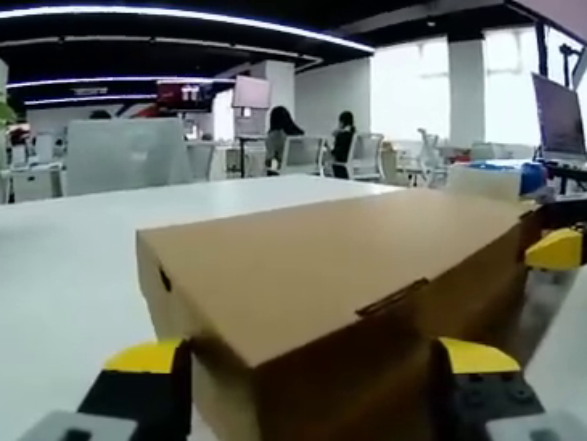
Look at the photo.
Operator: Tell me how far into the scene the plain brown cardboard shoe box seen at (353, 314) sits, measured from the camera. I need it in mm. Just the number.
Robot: 105
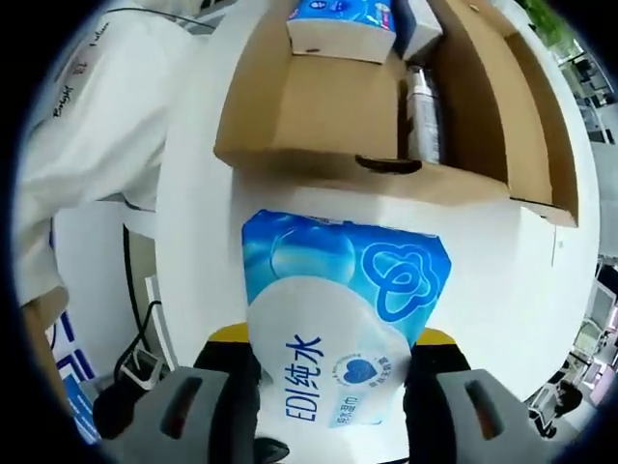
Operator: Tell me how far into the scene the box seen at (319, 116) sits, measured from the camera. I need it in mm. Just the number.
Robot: 155
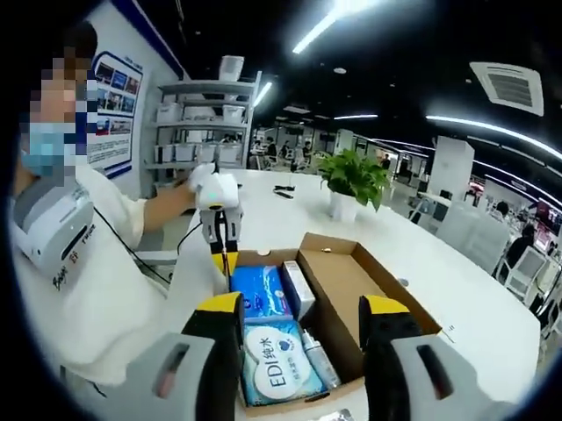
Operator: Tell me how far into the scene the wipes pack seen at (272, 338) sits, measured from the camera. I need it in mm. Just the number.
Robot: 210
